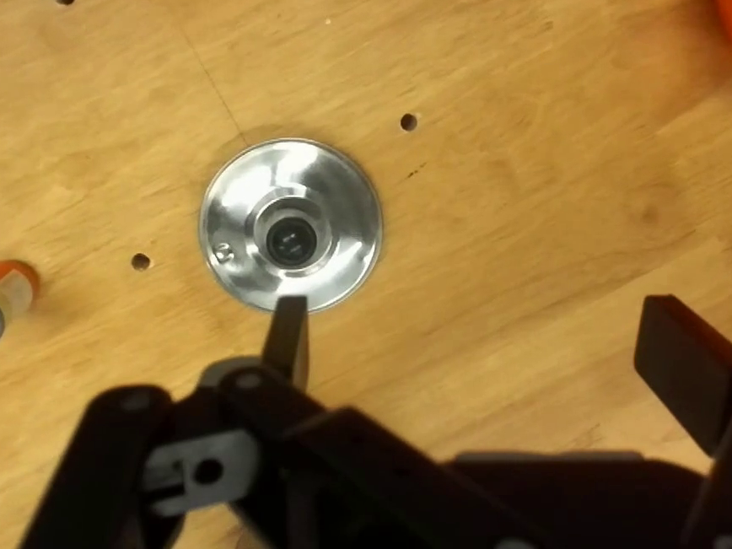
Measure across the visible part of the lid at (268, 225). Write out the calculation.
Real span ≈ 9.4 cm
Edge pixels: (199, 225), (382, 225)
Span in pixels = 382 − 199 = 183 px
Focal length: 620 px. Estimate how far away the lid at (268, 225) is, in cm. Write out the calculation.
Depth = focal length × real span ÷ span in pixels = 620 × 9.4 ÷ 183 = 31.8 cm
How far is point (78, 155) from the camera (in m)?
0.305
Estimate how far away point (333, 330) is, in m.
0.346
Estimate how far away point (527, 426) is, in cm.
37.8
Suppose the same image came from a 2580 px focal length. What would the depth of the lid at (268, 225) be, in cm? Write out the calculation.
Depth = focal length × real span ÷ span in pixels = 2580 × 9.4 ÷ 183 = 132.5 cm
